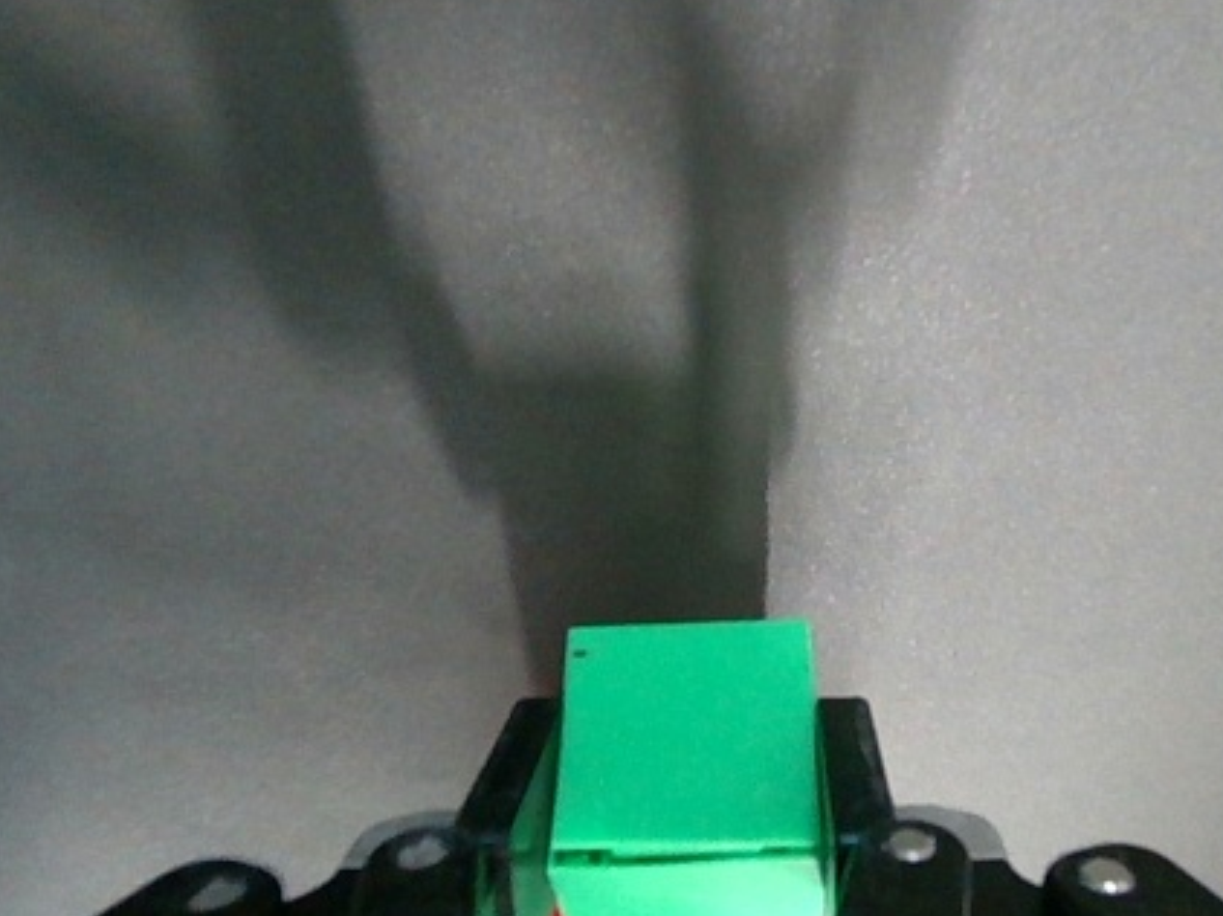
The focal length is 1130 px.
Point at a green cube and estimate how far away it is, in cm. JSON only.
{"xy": [688, 830], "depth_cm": 13.3}
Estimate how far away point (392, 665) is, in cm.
19.9
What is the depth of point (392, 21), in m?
0.12
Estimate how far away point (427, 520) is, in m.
0.17
